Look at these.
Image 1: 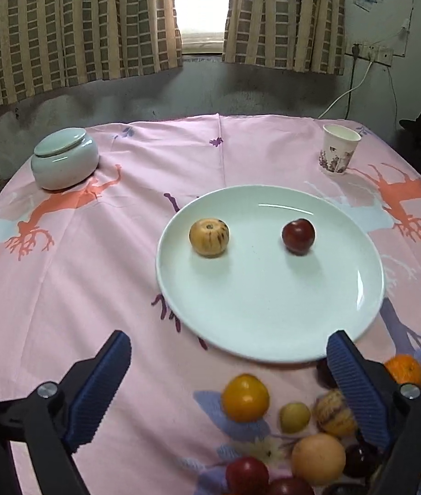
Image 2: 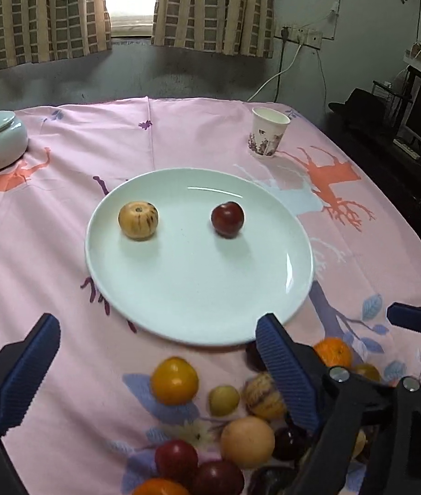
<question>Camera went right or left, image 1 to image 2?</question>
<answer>right</answer>
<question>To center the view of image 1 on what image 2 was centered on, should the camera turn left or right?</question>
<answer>right</answer>
